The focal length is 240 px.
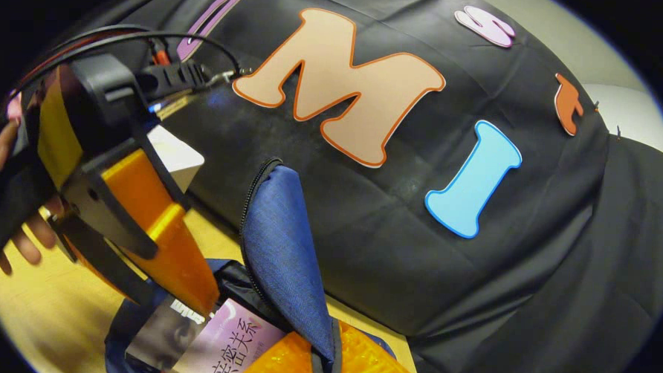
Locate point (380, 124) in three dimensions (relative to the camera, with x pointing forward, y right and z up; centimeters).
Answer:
(44.8, 9.5, 14.0)

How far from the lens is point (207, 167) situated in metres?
0.51

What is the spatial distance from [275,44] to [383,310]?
2.509 ft

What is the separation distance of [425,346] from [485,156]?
0.64 metres

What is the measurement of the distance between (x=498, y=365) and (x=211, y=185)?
1034mm

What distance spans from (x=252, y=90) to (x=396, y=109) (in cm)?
29.6

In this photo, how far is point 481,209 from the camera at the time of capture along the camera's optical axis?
0.46 meters

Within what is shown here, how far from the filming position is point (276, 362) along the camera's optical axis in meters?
0.07

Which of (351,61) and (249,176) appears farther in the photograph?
(249,176)

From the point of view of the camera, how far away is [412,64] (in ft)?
1.35

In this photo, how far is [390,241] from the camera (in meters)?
0.49

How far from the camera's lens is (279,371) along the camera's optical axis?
0.07 meters

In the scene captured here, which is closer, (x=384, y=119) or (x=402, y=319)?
(x=384, y=119)

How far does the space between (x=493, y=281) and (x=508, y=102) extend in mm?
520

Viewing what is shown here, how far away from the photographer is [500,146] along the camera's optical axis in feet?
1.41

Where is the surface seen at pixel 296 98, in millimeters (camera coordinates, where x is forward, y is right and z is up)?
(451, -70, 204)

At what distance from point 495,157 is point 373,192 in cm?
29.3

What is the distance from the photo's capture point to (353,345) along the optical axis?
0.292 ft

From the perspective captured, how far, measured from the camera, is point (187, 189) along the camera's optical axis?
0.53m

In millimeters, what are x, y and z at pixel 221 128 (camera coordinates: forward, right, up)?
(484, -242, 155)
